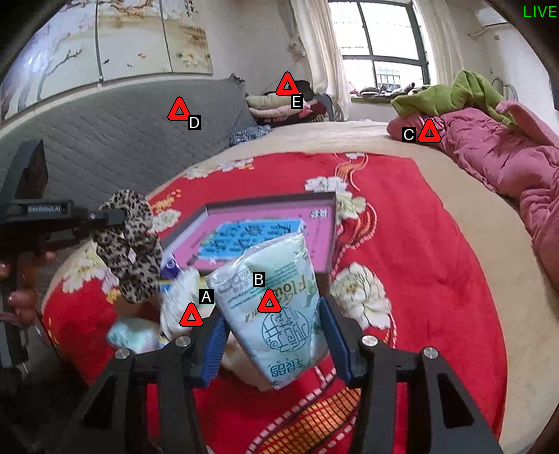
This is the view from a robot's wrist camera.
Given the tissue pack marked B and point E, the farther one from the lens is point E.
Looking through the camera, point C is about 65.3 cm away.
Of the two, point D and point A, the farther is point D.
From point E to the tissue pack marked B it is 297.4 cm.
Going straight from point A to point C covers 103.9 cm.
